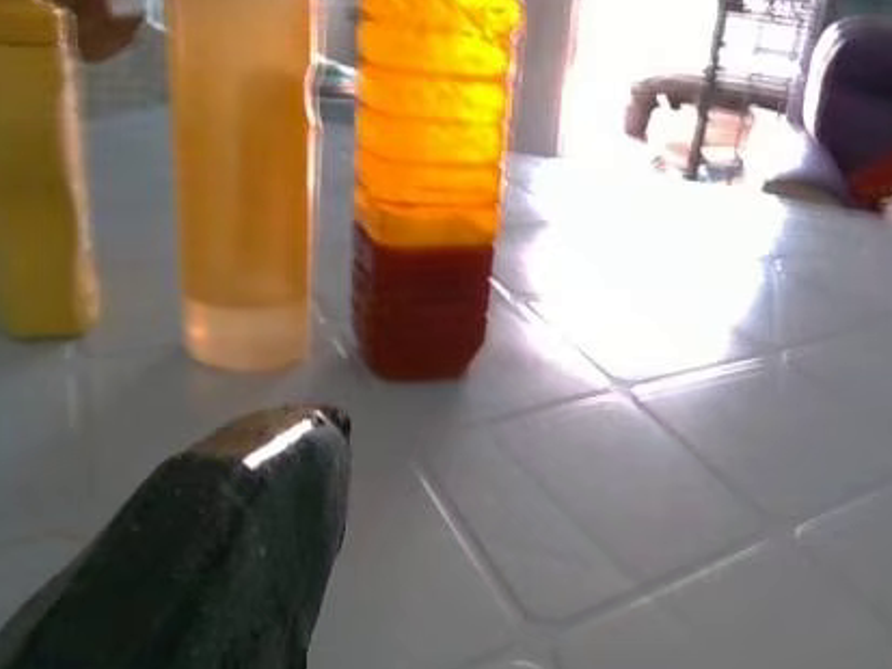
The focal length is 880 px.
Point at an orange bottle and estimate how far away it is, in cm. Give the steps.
Position in the image: (439, 5)
Opposite edges: (356, 124), (505, 129)
Size in the image = sqrt((505 - 356)**2 + (129 - 124)**2) = 149 px
Actual size ~ 5.9 cm
Distance from the camera = focal length * actual size / size in the image = 880 * 5.9 / 149 = 34.8 cm
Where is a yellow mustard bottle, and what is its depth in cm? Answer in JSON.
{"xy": [11, 46], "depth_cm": 32.6}
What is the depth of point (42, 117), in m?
0.340
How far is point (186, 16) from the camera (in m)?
0.318
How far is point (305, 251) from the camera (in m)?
0.370
